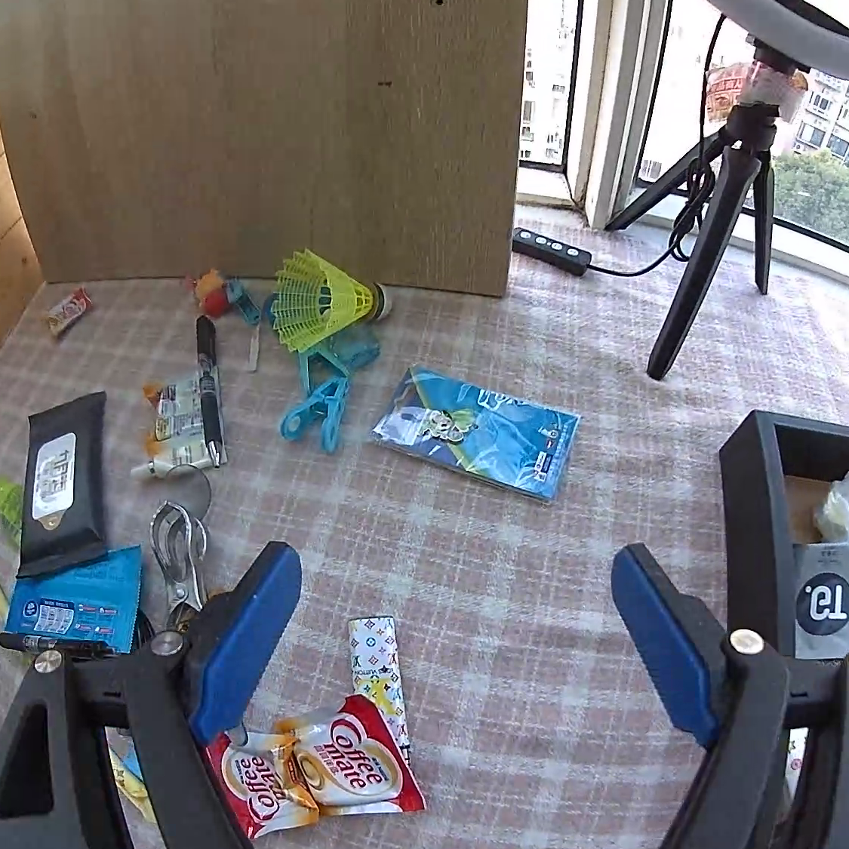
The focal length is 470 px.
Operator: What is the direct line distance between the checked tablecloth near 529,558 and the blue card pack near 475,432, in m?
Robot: From the checked tablecloth near 529,558 to the blue card pack near 475,432 it is 0.073 meters.
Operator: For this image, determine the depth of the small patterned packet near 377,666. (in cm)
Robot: The depth of the small patterned packet near 377,666 is 18.7 centimeters.
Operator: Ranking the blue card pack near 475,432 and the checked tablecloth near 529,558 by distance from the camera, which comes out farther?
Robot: Of the pair the blue card pack near 475,432 and the checked tablecloth near 529,558, the one farther out is the blue card pack.
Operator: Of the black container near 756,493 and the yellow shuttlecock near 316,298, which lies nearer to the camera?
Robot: Comparing the black container near 756,493 and the yellow shuttlecock near 316,298, the smaller distance from the camera belongs to the black container.
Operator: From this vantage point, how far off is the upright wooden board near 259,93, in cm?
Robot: From the viewpoint of this photo, the upright wooden board near 259,93 is 21.5 centimeters away.
